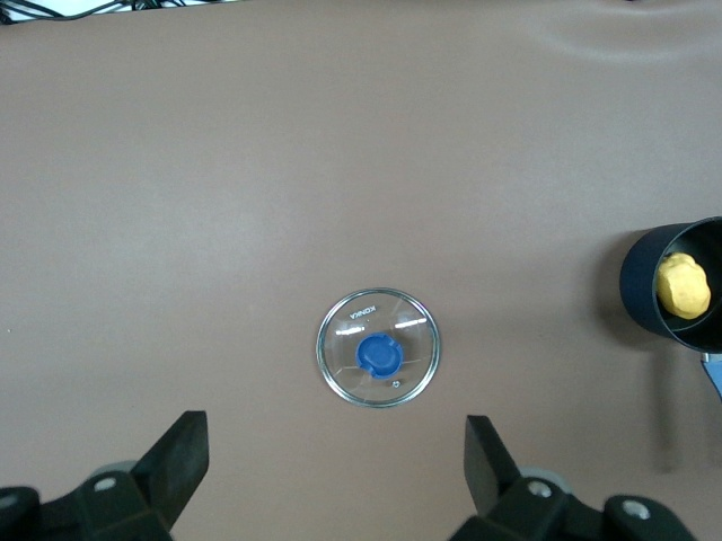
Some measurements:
Prompt: In three-dimensional space, how far apart are the spot at pixel (389, 115) and the spot at pixel (600, 346)?
Response: around 17.6in

Prompt: The spot at pixel (600, 346) — depth?
Response: around 24.6in

Prompt: Depth of the spot at pixel (389, 115) from the viewer?
Response: around 24.0in

Prompt: Please report the distance between the lens and the spot at pixel (59, 77).
Response: around 23.9in

Prompt: Is the spot at pixel (165, 107) less than 9.7in from the camera?
Response: no

Prompt: Depth to the spot at pixel (255, 59), please.
Response: around 23.8in

